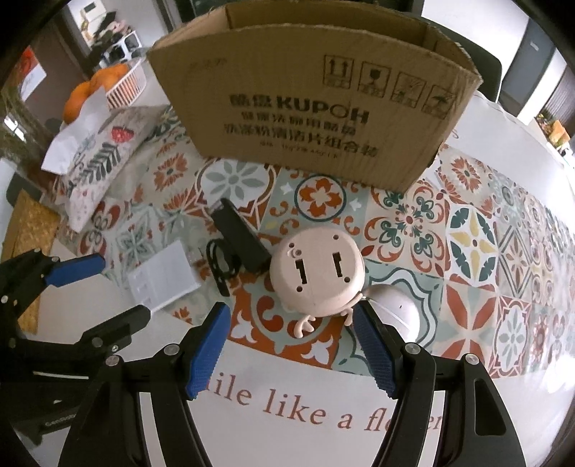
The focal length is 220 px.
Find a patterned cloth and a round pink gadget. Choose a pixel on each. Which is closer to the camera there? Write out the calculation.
Patterned cloth: pixel (462, 281), depth ~ 17.3 cm
Round pink gadget: pixel (316, 268), depth ~ 15.2 cm
Compare the depths: 15.2 < 17.3
Closer: round pink gadget
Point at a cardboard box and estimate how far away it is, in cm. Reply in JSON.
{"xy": [354, 91], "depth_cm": 10.9}
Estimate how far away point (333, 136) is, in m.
0.154
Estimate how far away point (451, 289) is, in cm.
17.2
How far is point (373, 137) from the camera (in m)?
0.142
